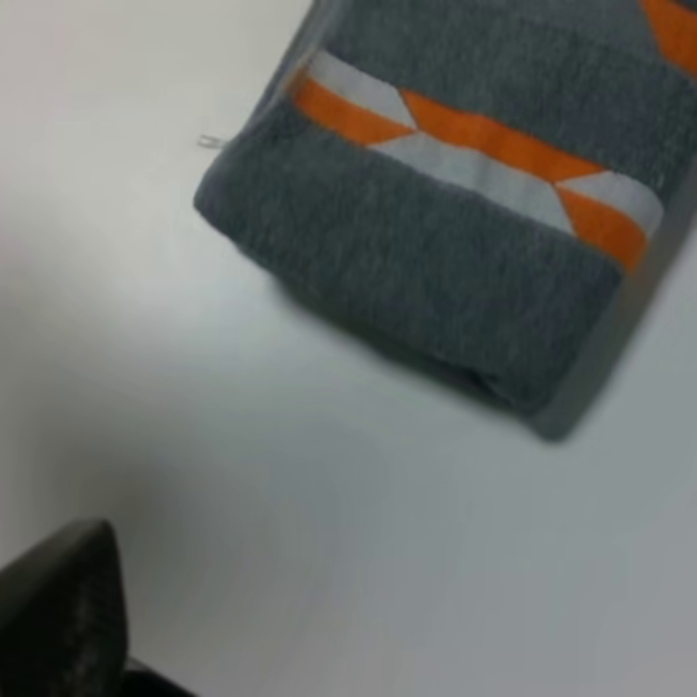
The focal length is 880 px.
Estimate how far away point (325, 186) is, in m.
0.346
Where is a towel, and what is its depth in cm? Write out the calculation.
Pixel: (456, 170)
Edges: (299, 32), (657, 228)
Span in pixels = sqrt((657 - 299)^2 + (228 - 32)^2) = 408 px
True span ≈ 17.3 cm
Distance from the camera = focal length * true span / span in pixels = 880 * 17.3 / 408 = 37.3 cm
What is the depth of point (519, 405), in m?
0.339
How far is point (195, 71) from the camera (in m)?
0.394
